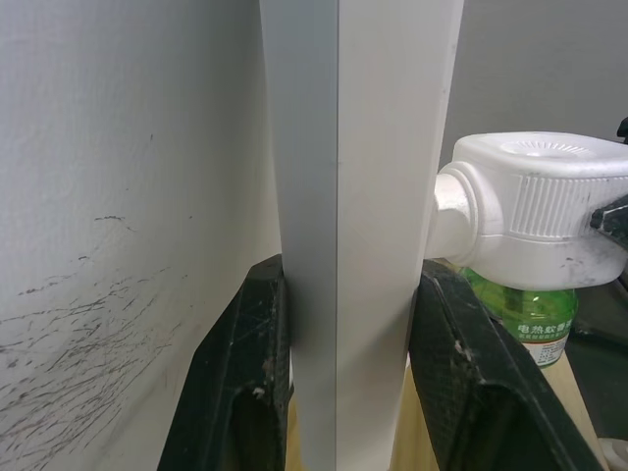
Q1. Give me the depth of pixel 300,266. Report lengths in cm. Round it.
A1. 8 cm

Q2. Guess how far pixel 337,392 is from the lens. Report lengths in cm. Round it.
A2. 9 cm

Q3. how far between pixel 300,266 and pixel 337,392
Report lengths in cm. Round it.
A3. 4 cm

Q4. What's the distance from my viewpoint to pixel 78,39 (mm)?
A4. 68 mm

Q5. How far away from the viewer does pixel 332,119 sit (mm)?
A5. 61 mm

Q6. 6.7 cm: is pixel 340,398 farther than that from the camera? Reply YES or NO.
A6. YES

